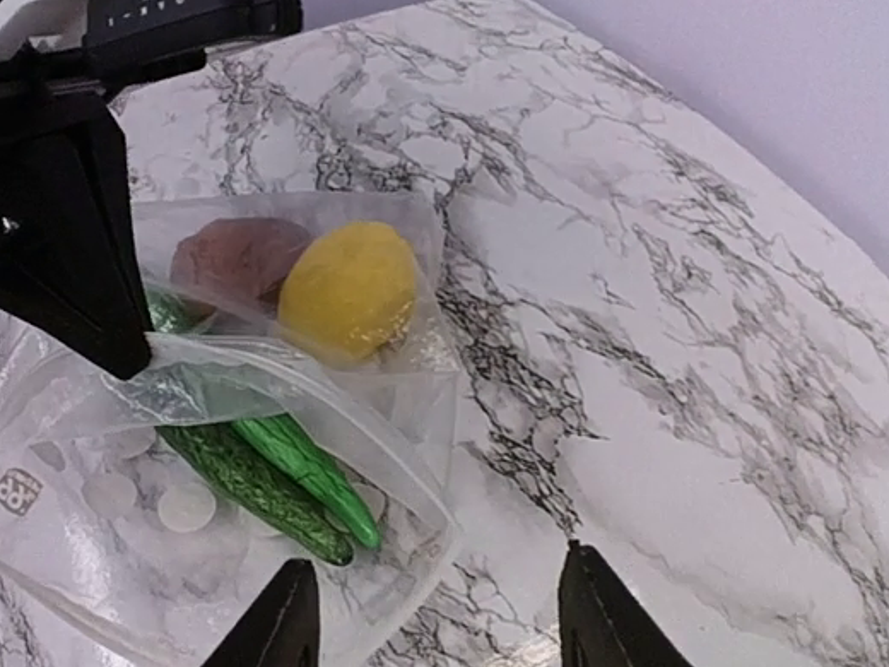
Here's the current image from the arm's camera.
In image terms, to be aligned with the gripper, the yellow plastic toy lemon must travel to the right.
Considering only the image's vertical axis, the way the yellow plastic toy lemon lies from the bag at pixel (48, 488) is up.
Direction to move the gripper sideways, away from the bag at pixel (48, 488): right.
